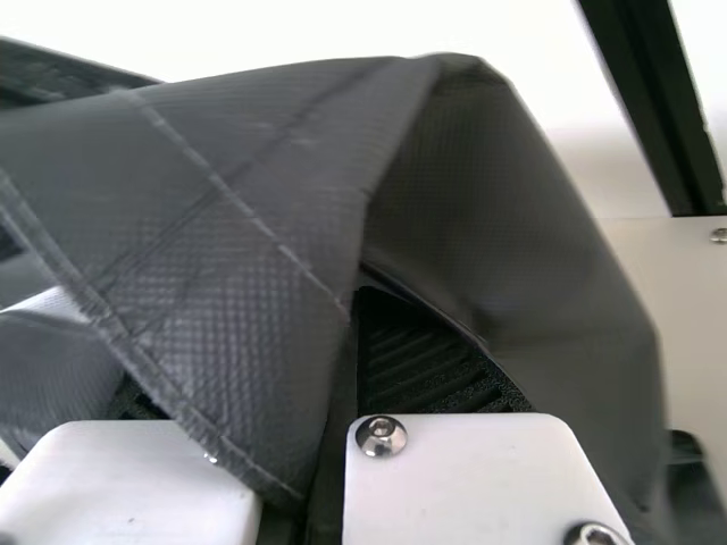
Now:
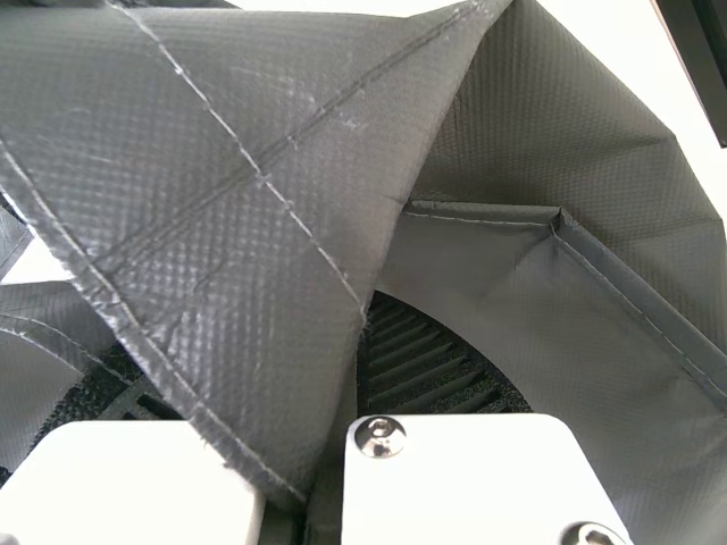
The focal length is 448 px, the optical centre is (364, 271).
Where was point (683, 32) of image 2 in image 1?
[630, 108]
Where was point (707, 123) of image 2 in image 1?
[653, 191]
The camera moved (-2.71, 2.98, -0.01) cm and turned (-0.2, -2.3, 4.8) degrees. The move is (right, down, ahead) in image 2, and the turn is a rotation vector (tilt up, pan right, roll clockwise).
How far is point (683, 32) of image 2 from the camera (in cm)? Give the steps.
In image 1: (630, 108)
Lens distortion: small
With the camera's turn undone = (630, 108) rotated by (0.2, 2.3, -4.8) degrees = (640, 79)
Shift in y = 79 - 32 = 47 px
Pixels from centre = 79 - 271 = -192 px
Depth = (focal length * move down - pixels from centre * move ahead) / shift = (448 * 2.98 - (-192) * (-0.01)) / 47 = (1335.04 - 1.92) / 47 = 1333.12 / 47 = 28.4 cm
